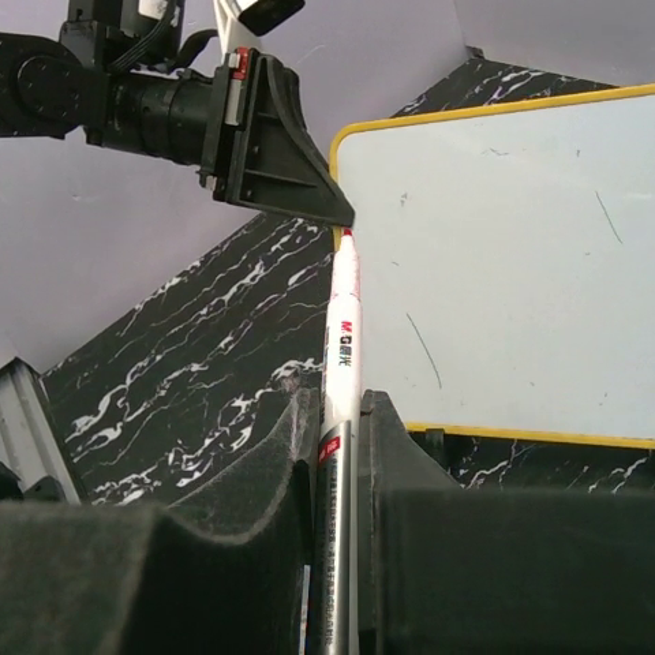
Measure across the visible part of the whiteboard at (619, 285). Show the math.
Real size ~ 21.1 cm
Edge pixels: (594, 93), (641, 446)
Size in the image = sqrt((641 - 594)**2 + (446 - 93)**2) = 356 px
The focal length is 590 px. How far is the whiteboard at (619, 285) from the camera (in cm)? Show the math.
Depth = focal length * real size / size in the image = 590 * 21.1 / 356 = 35.0 cm
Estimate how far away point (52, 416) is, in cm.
61.4
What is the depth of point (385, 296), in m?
0.42
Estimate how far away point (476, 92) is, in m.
0.76
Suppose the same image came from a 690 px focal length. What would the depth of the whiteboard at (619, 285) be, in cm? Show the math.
Depth = focal length * real size / size in the image = 690 * 21.1 / 356 = 40.9 cm
